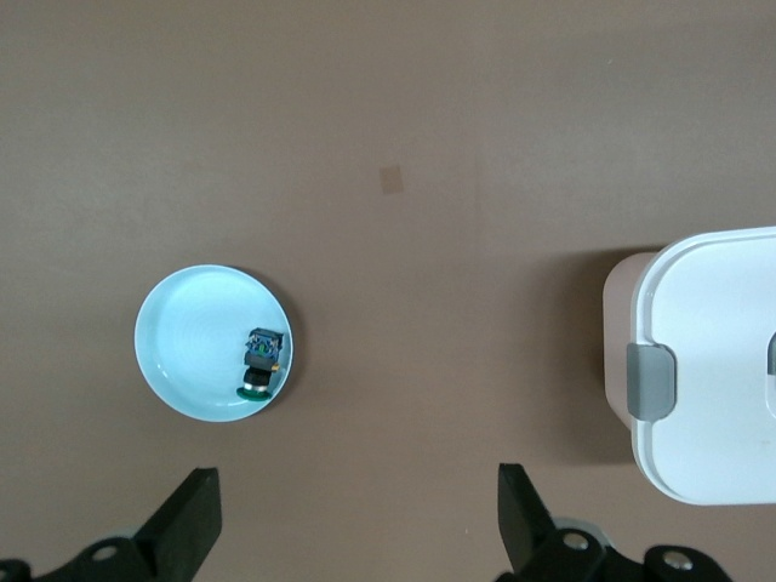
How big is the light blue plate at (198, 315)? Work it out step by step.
Physical span ≈ 18.6 cm
Edges: (135, 343), (292, 343)
Span in the image = 292 - 135 = 157 px
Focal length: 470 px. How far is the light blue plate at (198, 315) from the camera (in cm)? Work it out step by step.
Depth = focal length · physical span / span in the image = 470 · 18.6 / 157 = 55.7 cm
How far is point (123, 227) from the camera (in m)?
0.543
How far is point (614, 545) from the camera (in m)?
0.567
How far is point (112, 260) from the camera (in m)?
0.549
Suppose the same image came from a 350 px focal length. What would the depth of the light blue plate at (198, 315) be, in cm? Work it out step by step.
Depth = focal length · physical span / span in the image = 350 · 18.6 / 157 = 41.5 cm
